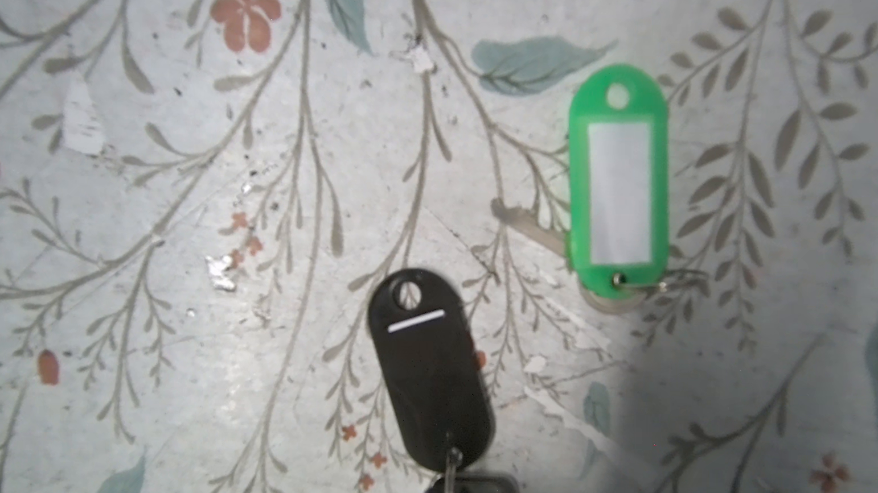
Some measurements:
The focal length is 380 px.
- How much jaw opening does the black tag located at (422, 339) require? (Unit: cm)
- About 2 cm, judging by the image.
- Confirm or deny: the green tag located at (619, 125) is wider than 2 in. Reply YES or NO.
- NO.
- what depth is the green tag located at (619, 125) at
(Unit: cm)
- Maybe 9 cm.
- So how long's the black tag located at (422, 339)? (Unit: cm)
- I'd put the black tag located at (422, 339) at 4 cm.
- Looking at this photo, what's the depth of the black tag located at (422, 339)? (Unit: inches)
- Its depth is about 4 in.
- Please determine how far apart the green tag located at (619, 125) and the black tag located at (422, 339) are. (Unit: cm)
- Best guess: 6 cm.
